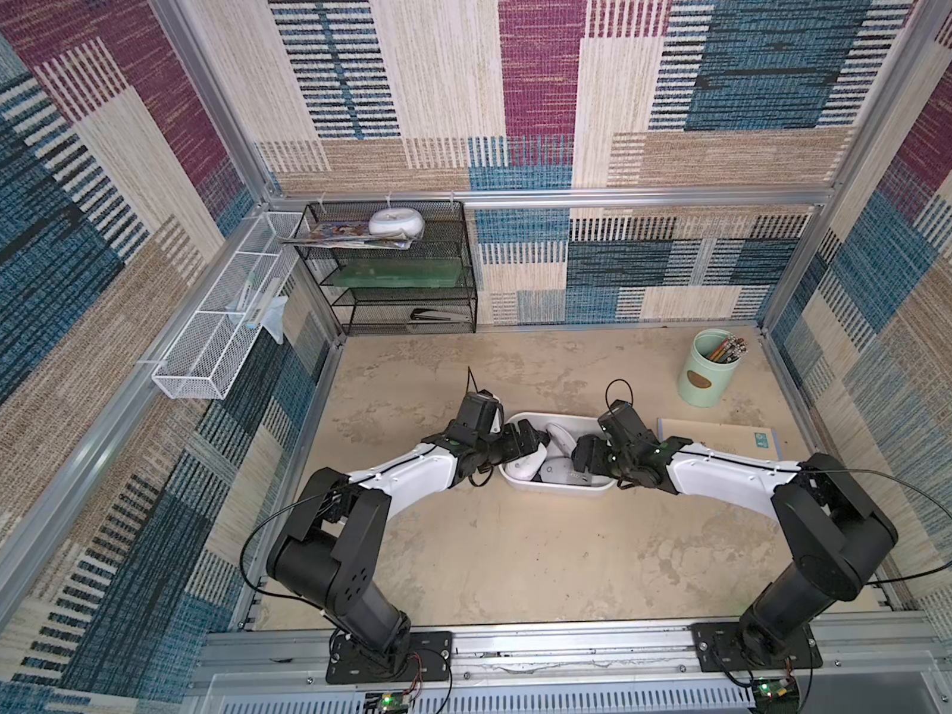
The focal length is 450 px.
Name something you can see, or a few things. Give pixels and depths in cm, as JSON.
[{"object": "black stapler bottom shelf", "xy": [435, 315], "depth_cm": 111.2}, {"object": "mint green pencil cup", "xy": [702, 381], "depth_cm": 99.4}, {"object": "bundle of pencils", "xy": [731, 348], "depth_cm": 94.0}, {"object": "black wire shelf rack", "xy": [369, 297], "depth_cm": 117.1}]
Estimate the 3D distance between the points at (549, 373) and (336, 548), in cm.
73.7
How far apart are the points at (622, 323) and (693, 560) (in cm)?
64.9
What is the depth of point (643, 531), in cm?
88.5
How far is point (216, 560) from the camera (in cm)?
80.0
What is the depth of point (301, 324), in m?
1.108
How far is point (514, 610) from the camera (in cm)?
79.7
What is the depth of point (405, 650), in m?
0.679
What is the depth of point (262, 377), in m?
0.946
